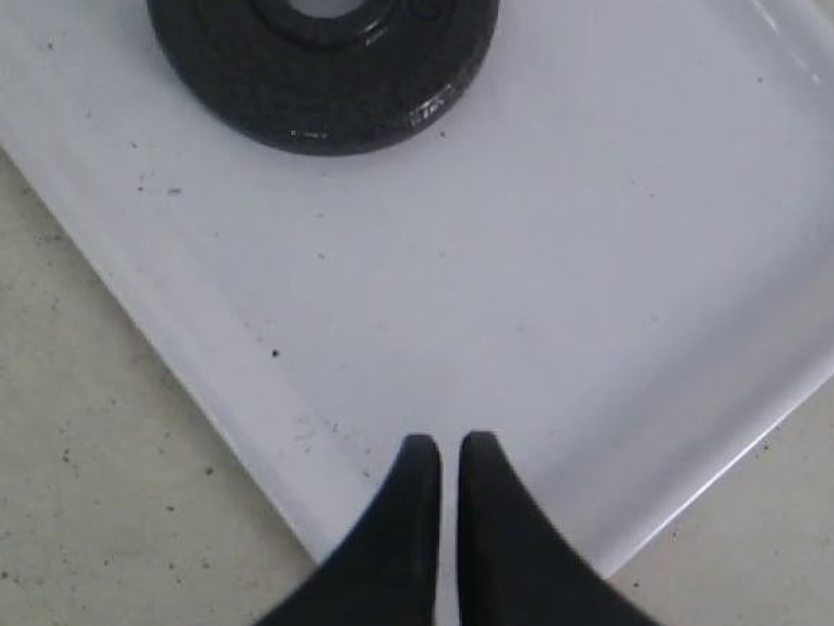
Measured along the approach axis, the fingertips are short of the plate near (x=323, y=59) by 9 cm.
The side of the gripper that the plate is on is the left.
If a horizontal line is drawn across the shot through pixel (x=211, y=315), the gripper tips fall below it.
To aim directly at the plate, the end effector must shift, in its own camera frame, up.
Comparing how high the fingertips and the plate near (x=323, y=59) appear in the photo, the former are lower.
